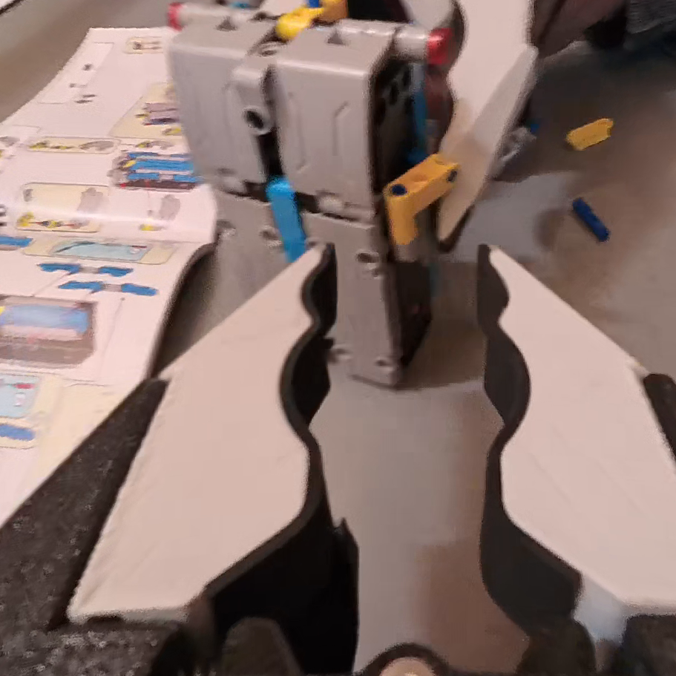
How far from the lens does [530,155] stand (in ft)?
0.925

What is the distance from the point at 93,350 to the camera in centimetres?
22.7

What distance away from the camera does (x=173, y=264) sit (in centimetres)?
24.3

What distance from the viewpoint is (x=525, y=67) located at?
16.6cm

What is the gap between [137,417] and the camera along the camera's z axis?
90 mm

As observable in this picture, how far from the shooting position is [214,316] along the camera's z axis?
24.6cm

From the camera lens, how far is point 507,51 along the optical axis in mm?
167

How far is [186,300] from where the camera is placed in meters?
0.253
